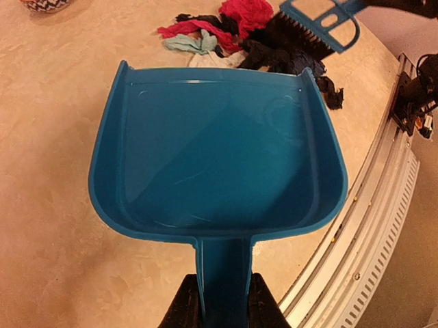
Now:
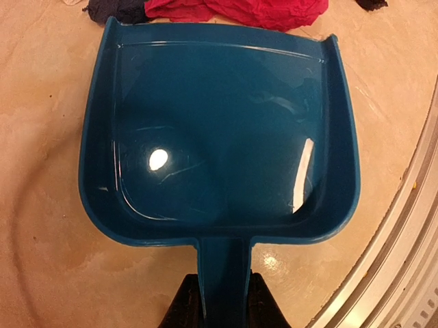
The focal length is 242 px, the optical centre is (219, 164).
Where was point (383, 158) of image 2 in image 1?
hidden
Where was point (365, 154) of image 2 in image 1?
hidden
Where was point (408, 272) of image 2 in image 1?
[357, 242]
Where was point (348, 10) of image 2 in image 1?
hidden
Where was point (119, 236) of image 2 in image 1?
on the gripper
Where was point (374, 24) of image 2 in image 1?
[337, 119]
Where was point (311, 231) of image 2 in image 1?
on the gripper
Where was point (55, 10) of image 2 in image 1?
hidden
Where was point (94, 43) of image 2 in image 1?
hidden
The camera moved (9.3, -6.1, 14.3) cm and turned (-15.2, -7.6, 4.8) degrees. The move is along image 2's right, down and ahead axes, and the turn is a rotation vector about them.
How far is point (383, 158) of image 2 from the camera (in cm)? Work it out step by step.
Same point in image 1: hidden, so can't triangulate
Depth ≈ 12.5 cm
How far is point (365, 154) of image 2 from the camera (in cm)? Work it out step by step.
Same point in image 1: hidden, so can't triangulate
Depth ≈ 12.3 cm
